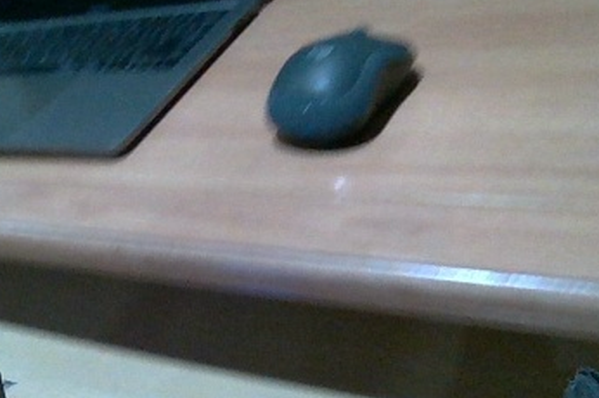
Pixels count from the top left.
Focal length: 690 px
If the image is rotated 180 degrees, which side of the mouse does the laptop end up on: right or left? Right.
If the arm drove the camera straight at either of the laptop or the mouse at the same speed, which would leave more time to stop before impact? The laptop.
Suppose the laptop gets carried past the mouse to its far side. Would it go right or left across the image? Right.
